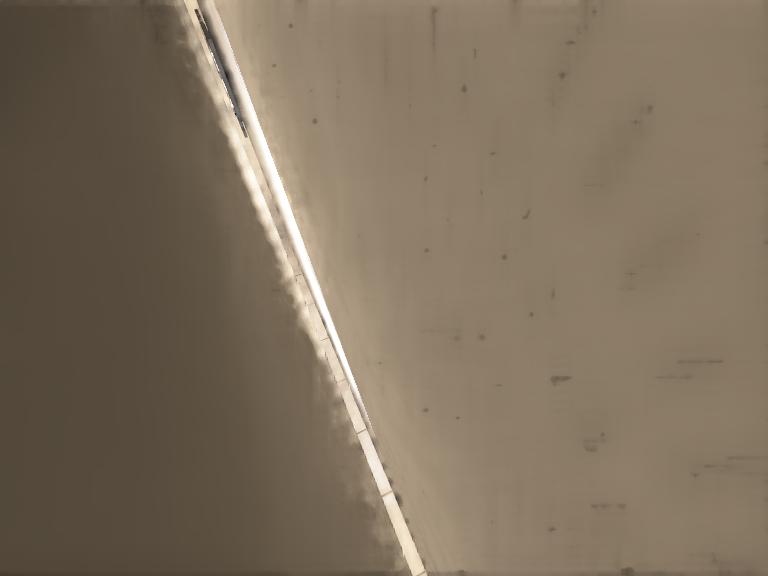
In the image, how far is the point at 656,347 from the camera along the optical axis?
0.06 metres

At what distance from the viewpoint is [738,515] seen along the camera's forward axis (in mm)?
60

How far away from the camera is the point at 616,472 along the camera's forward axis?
0.282ft

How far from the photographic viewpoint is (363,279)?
0.32 meters

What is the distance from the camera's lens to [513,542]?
0.618ft

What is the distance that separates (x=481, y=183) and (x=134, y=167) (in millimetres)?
85

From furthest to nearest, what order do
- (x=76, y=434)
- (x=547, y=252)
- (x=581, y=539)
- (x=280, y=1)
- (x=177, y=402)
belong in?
(x=280, y=1) → (x=581, y=539) → (x=547, y=252) → (x=177, y=402) → (x=76, y=434)

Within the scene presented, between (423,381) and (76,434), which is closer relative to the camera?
(76,434)

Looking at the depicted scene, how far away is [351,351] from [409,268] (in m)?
0.72

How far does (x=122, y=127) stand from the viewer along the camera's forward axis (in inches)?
3.04

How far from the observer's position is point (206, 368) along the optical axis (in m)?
0.07

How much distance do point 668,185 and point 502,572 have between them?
290mm

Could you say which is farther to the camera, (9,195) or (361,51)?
(361,51)

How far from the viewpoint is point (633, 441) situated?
77mm

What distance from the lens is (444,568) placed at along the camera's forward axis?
681mm

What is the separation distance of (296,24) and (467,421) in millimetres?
259

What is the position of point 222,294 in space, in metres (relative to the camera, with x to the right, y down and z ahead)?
(-0.052, 0.002, 0.108)

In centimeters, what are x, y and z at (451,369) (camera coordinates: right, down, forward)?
(3.6, 4.3, 17.7)

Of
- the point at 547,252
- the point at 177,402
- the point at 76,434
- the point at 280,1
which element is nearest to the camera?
the point at 76,434

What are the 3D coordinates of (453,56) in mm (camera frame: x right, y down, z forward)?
(18, -59, 85)

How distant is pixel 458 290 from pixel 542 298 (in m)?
0.05

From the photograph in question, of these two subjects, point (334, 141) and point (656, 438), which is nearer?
point (656, 438)

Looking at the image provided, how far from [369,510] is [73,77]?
0.47m
